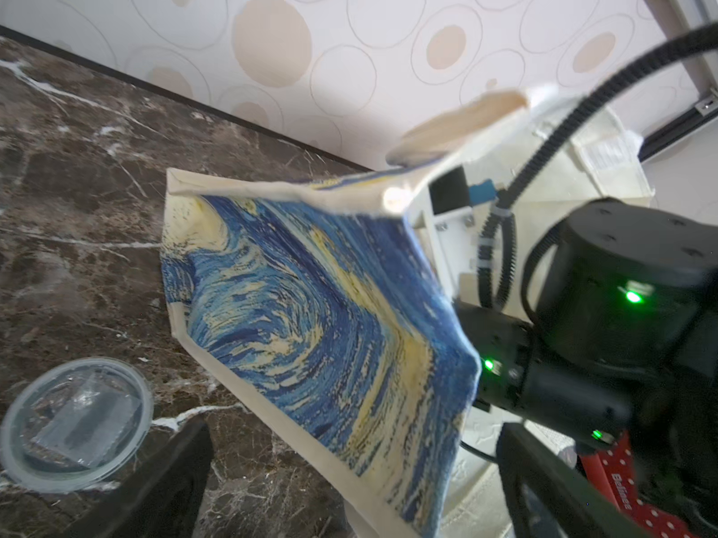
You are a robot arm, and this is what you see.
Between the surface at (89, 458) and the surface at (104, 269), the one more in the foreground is the surface at (89, 458).
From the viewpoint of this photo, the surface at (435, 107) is 53.1 centimetres away.
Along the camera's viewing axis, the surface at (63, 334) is 23.6 centimetres out.
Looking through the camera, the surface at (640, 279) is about 11.7 centimetres away.
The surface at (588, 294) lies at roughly 13.2 centimetres from the camera.
